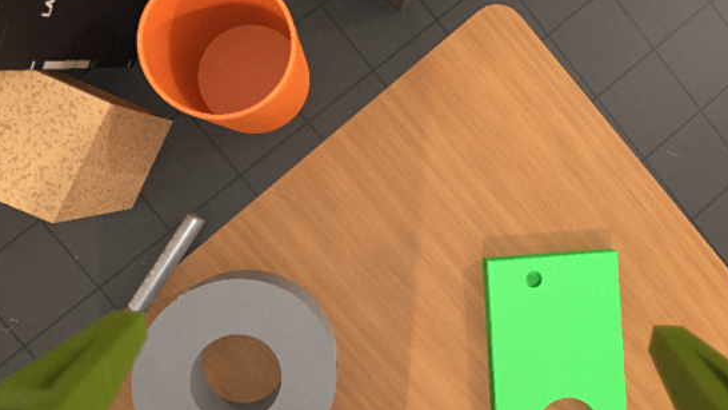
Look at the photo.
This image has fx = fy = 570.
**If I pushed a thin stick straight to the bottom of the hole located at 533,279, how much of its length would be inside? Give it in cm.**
0.4 cm

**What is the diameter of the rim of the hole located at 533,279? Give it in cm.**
0.7 cm

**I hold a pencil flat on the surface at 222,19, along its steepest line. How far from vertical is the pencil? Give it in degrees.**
0°

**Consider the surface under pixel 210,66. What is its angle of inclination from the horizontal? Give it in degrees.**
0°

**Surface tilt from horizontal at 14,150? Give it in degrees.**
0°

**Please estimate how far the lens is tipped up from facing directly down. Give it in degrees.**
4°

